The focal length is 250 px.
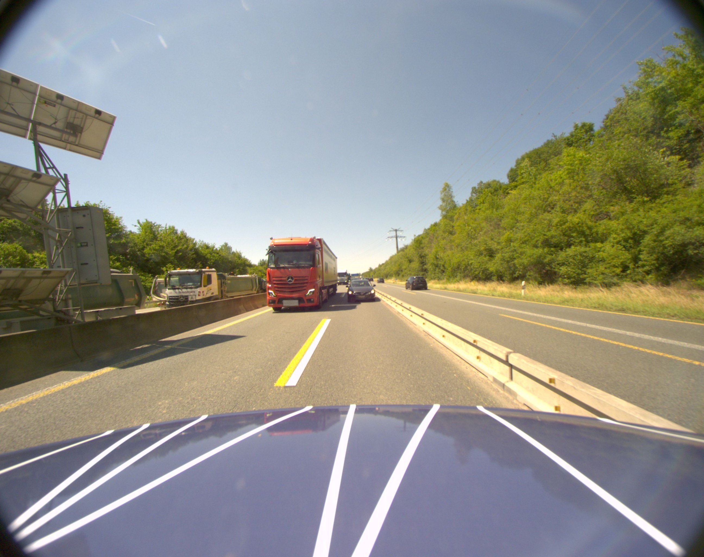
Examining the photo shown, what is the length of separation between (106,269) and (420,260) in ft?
144

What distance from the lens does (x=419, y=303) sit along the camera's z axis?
14.7 meters

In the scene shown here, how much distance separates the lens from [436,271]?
38.2 metres

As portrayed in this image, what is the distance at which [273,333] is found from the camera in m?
7.79

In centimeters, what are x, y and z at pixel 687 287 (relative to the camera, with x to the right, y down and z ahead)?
(1315, 22, 974)

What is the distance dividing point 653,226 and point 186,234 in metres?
66.0

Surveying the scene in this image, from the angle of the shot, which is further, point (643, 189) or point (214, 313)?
point (643, 189)

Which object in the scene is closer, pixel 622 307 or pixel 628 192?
pixel 622 307

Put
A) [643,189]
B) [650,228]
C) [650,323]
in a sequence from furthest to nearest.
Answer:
1. [643,189]
2. [650,228]
3. [650,323]

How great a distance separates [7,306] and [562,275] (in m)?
22.6

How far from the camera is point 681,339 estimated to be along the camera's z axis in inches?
223

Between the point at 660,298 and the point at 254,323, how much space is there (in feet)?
50.0

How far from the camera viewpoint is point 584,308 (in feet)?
34.2

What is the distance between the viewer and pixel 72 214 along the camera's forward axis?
639 cm

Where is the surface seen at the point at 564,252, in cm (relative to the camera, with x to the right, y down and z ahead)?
(1274, -175, 1490)

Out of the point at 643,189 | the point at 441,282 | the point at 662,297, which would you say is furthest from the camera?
the point at 441,282

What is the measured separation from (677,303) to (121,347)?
1652 centimetres

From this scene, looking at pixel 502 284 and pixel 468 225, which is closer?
pixel 502 284

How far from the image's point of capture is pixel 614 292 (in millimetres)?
10331

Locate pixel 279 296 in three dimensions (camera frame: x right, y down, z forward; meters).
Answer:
(-3.55, 0.74, 11.78)

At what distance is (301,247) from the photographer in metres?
12.0

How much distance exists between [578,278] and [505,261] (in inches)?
283

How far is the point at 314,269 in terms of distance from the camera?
470 inches
